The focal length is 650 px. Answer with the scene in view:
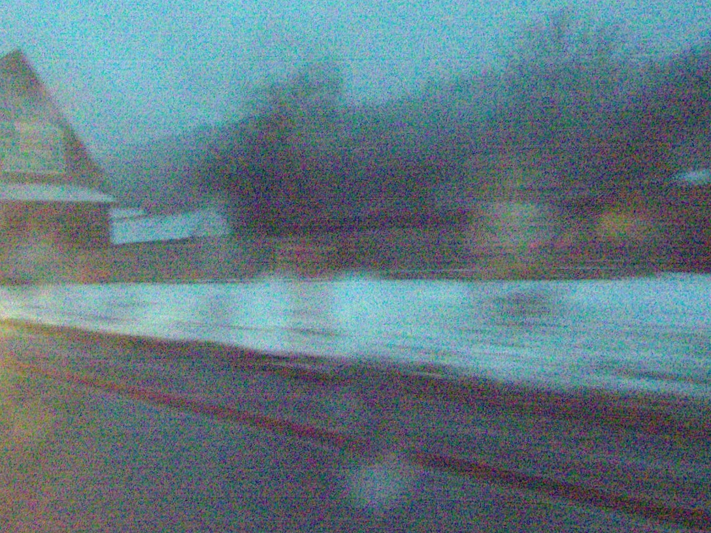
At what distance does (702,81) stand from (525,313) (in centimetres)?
2858

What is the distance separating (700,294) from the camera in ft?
37.9

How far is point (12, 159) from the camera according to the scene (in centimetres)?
3133

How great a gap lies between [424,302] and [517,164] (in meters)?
3.51

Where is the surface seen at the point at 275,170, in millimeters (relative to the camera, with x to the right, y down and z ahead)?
(-3600, -4183, 28823)

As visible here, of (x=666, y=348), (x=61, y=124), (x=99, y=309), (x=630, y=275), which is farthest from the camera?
(x=61, y=124)

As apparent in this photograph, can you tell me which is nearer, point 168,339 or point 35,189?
point 168,339

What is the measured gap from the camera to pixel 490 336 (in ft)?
26.3

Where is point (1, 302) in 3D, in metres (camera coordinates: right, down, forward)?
(-7.71, 0.78, 13.33)

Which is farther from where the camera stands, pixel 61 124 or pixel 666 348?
pixel 61 124

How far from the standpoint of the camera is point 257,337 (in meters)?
8.23

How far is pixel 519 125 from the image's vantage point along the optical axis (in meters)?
8.20

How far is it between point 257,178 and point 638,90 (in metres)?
21.1

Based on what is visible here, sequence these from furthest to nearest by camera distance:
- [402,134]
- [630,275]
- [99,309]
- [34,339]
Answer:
[402,134], [630,275], [99,309], [34,339]

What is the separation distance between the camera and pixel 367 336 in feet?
26.2

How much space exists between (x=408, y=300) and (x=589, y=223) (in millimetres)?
38114

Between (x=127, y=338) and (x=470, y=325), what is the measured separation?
464 cm

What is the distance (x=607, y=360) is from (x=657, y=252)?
492 inches

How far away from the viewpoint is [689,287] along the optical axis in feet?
42.0

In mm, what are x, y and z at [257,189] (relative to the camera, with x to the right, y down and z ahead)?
(-4532, -3433, 29767)

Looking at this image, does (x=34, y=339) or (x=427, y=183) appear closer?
(x=34, y=339)

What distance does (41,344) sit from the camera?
30.0ft

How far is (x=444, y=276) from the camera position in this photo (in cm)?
1691
